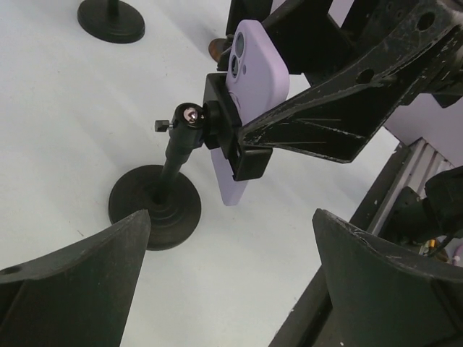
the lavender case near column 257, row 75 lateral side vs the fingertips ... right
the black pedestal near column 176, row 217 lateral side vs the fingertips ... left
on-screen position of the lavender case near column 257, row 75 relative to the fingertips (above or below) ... above
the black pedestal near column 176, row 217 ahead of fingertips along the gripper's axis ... 4 inches
